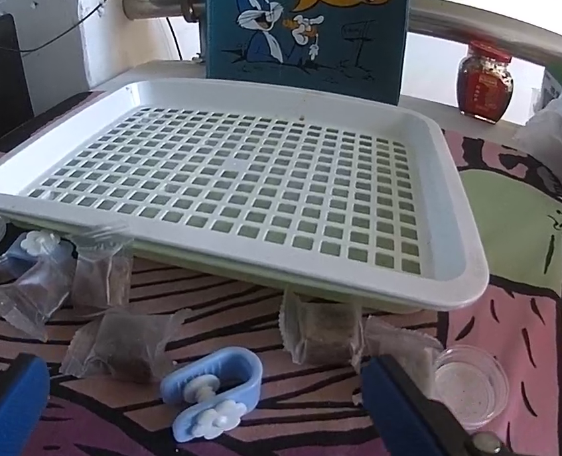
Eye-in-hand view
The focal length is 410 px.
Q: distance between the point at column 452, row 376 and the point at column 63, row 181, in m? 0.278 metres
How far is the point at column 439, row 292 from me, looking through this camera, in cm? 16.9 centimetres
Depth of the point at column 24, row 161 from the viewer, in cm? 25.4 centimetres
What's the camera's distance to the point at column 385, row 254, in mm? 226 millimetres
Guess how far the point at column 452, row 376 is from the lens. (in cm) 17.3 centimetres
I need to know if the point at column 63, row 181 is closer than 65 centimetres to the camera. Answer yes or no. Yes
